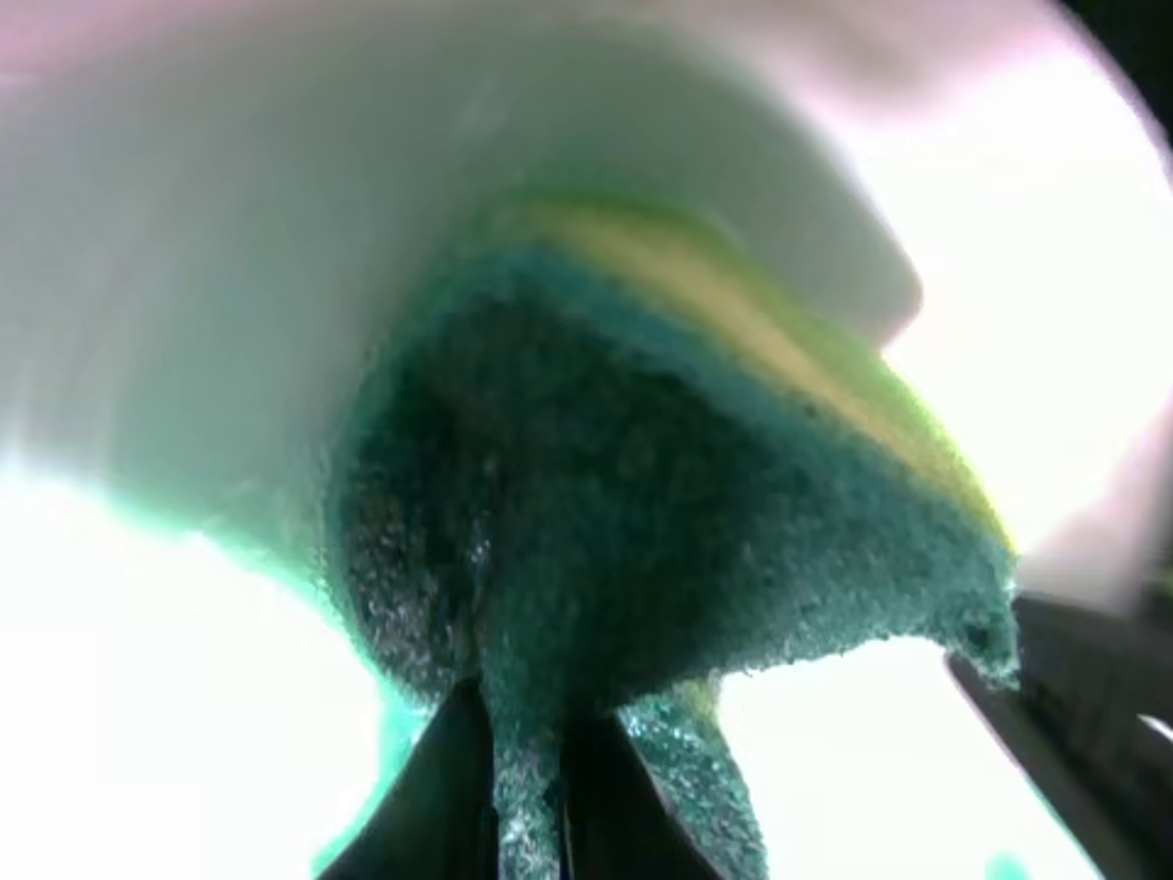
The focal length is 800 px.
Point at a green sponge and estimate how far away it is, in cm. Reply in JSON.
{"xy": [658, 502], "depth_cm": 9.1}
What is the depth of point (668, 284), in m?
0.086
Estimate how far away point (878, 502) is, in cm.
9.6
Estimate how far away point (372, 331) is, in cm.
8.6
